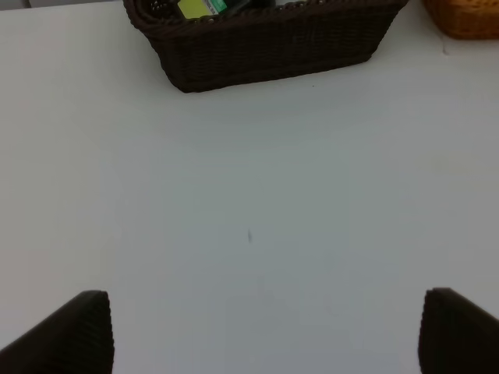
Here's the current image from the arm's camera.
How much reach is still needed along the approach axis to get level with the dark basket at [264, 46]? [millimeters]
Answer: 406
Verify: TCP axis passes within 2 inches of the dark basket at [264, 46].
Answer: yes
